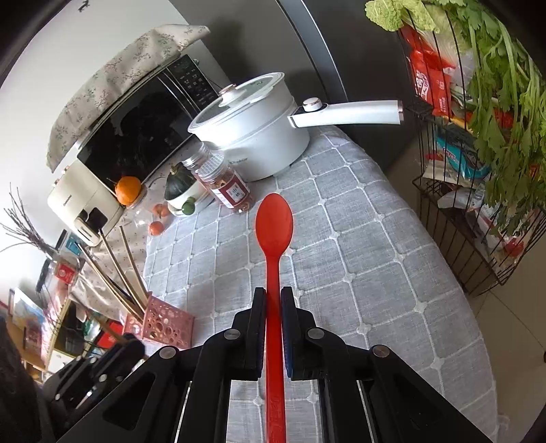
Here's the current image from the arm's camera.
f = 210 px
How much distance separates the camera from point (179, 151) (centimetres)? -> Approx. 58 cm
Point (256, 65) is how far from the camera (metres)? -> Approx. 0.52 m
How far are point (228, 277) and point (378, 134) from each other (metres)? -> Approx. 0.60 m
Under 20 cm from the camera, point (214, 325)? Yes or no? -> No
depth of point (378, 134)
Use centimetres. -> Approx. 54 cm
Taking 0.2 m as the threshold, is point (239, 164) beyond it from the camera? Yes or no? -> Yes
